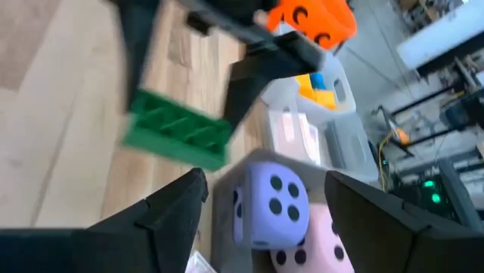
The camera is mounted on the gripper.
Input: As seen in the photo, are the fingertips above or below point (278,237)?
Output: Above.
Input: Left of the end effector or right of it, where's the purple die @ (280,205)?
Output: right
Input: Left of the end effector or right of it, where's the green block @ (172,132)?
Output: left
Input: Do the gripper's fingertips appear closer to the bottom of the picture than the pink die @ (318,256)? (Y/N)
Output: N.
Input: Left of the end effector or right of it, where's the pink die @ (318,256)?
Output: right
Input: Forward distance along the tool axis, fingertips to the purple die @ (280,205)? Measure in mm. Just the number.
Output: 115
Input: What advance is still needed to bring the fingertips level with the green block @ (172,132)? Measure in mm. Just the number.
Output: 43
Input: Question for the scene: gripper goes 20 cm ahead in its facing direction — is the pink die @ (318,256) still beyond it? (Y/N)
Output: N.
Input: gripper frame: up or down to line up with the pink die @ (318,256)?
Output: down
